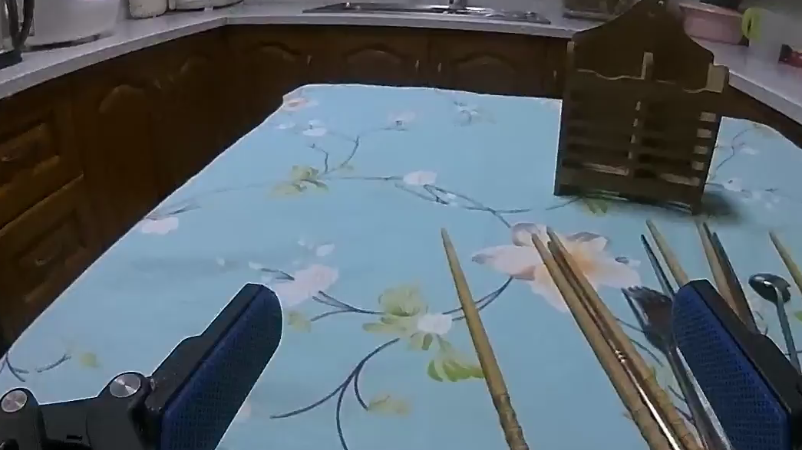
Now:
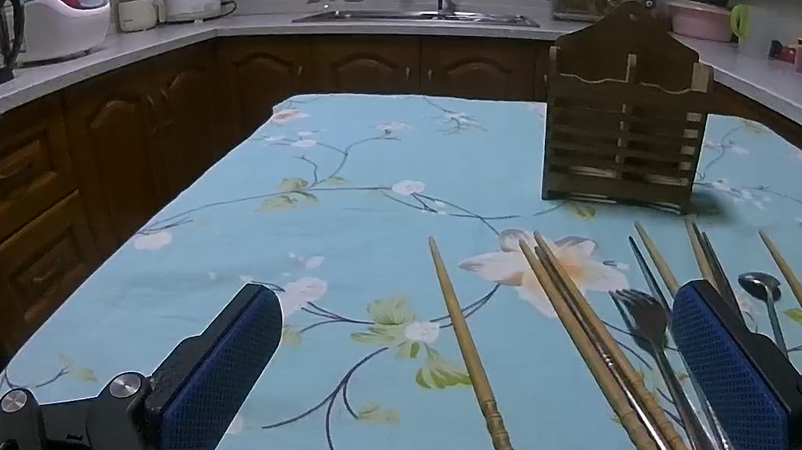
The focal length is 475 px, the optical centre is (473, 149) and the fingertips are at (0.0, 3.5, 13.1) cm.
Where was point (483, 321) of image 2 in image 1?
[495, 314]
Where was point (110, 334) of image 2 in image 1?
[114, 318]
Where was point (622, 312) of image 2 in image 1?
[634, 309]
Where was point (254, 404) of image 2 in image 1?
[262, 393]
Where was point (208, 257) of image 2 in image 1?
[216, 242]
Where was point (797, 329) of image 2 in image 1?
out of view
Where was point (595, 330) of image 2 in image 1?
[607, 326]
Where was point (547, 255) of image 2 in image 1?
[560, 250]
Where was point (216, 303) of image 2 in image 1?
[218, 299]
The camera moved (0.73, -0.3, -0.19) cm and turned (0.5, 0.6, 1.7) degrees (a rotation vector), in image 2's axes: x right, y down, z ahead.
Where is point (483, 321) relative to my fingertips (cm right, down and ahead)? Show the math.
In image 1: (495, 314)
Lens distortion: too large to triangulate
Depth ≈ 26.8 cm
Right of the camera ≈ 0.5 cm
Down from the camera ≈ 10.2 cm
Offset = (right, down, depth) − fingertips = (0.5, 10.2, 26.8) − (0.0, 3.5, 13.1) = (0.5, 6.7, 13.7) cm
Between the fingers? no
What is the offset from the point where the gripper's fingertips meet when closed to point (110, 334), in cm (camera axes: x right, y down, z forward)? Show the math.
In image 1: (114, 318)
Lens distortion: too large to triangulate
Depth ≈ 20.7 cm
Right of the camera ≈ -21.9 cm
Down from the camera ≈ 11.2 cm
Offset = (right, down, depth) − fingertips = (-21.9, 11.2, 20.7) − (0.0, 3.5, 13.1) = (-21.9, 7.7, 7.6) cm
Between the fingers? no
